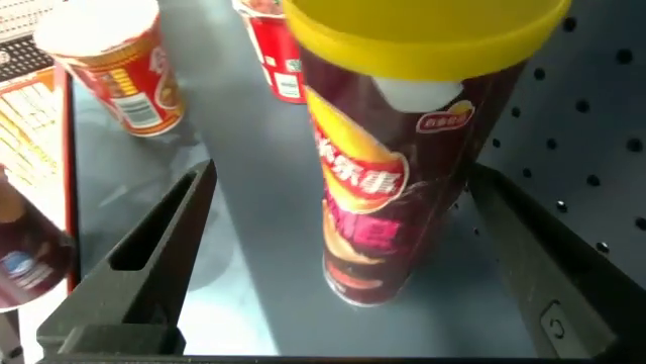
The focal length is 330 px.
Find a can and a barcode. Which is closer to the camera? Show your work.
Can: at (99, 35), depth ≈ 25.9 cm
Barcode: at (135, 106), depth ≈ 29.9 cm
Comparison: 25.9 < 29.9
Closer: can
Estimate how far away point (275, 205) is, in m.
0.298
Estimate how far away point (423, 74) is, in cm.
7.1
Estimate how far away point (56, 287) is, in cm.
23.3
